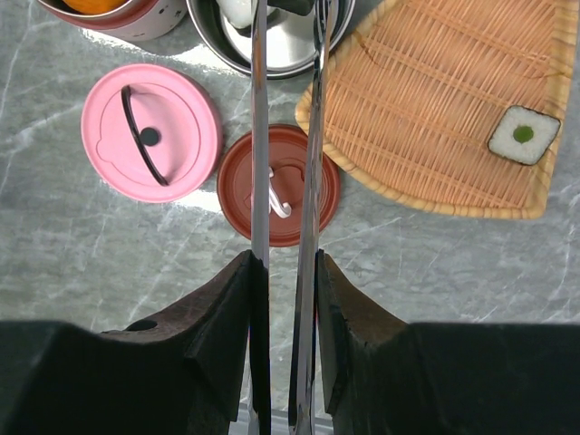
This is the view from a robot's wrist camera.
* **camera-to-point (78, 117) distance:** 32.8 centimetres
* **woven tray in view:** yes
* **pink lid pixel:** (149, 131)
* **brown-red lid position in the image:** (231, 186)
